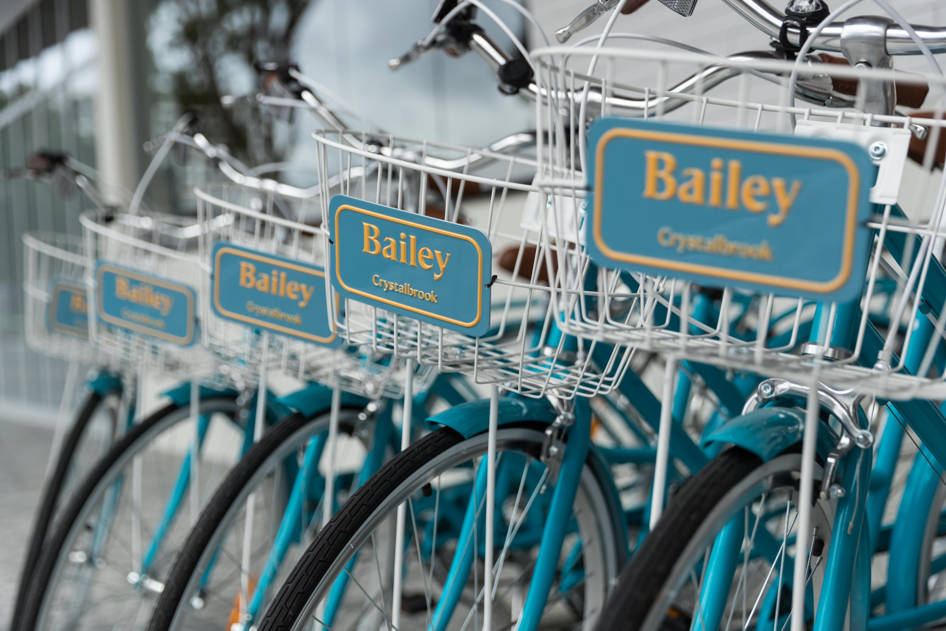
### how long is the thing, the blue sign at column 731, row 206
The object referred to as the blue sign at column 731, row 206 is roughly 8.2 inches long.

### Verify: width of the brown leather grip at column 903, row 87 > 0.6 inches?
Yes

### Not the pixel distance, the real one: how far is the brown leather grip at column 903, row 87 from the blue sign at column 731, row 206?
A string stretched from the brown leather grip at column 903, row 87 to the blue sign at column 731, row 206 would measure 15.5 inches.

